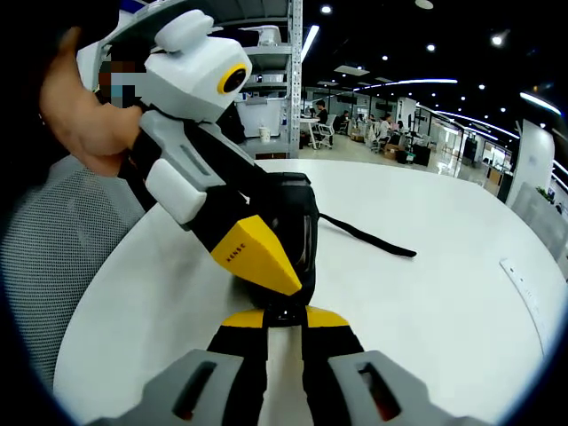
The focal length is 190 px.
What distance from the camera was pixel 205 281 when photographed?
150mm

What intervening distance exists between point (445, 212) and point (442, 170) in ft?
16.15

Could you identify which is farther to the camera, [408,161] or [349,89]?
[349,89]

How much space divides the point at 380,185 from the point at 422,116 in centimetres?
637.6

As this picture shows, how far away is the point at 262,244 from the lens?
0.09 metres

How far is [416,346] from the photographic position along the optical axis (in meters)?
0.09

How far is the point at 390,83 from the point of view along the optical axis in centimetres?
416.1

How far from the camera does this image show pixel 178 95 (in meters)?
0.07

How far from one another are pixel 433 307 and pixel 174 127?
0.796 feet

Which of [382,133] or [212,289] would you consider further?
[382,133]

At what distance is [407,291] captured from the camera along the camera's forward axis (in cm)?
13.8

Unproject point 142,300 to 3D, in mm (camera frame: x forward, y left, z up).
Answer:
(121, 132, -74)

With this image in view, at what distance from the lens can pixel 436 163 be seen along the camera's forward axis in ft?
12.73

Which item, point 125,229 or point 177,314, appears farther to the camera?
point 125,229

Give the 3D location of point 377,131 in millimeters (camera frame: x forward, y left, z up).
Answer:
(4258, -2437, 2370)

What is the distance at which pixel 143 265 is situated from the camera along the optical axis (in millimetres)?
156

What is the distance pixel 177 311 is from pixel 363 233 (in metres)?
0.20

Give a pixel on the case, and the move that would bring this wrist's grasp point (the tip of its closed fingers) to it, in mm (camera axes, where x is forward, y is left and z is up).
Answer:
(288, 214), offset (-20, 3, 65)
